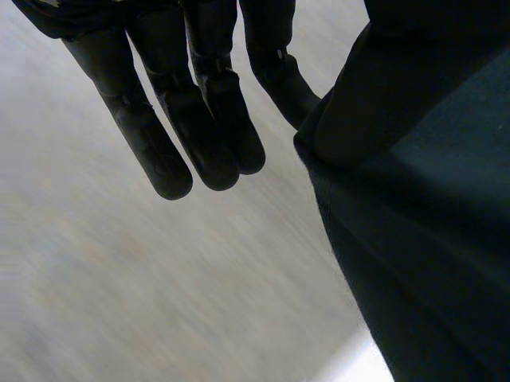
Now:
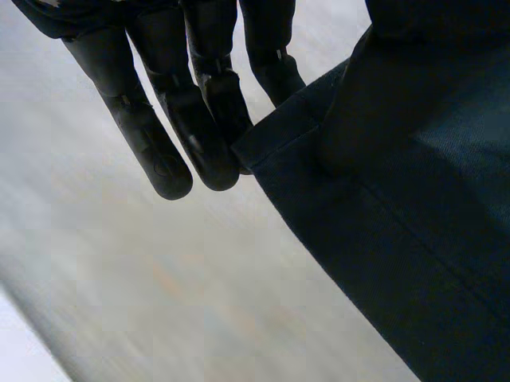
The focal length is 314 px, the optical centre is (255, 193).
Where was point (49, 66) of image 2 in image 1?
out of view
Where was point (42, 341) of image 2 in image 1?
out of view
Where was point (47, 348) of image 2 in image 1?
out of view
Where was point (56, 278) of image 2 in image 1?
out of view
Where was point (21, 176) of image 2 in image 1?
out of view
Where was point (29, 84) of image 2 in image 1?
out of view
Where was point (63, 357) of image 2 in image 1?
out of view
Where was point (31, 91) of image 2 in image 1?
out of view
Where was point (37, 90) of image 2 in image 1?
out of view
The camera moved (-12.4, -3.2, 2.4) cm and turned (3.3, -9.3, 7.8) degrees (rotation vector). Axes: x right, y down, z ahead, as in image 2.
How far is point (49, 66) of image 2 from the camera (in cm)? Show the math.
In image 1: out of view, so can't triangulate
Depth ≈ 58.7 cm
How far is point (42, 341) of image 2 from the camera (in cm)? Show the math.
In image 1: out of view, so can't triangulate
Depth ≈ 52.6 cm
